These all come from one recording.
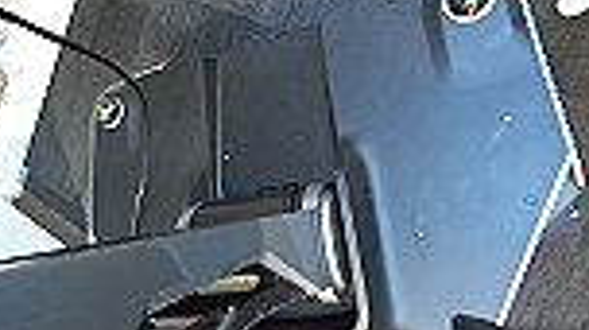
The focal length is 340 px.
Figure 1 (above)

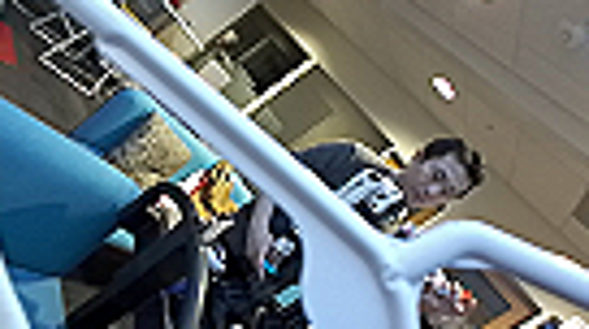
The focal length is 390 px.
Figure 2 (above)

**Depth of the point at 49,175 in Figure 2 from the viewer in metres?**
Roughly 0.856 metres.

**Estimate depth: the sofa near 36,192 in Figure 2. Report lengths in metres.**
Roughly 0.852 metres.

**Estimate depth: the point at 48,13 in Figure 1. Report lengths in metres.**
Roughly 0.890 metres.

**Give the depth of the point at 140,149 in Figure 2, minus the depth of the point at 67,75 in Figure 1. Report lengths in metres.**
0.814 metres.

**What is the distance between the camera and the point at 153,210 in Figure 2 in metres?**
Roughly 0.999 metres.

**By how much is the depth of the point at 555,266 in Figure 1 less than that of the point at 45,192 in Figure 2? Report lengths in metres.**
0.197 metres.

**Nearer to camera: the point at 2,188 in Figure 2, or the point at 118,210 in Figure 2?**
The point at 2,188 in Figure 2.

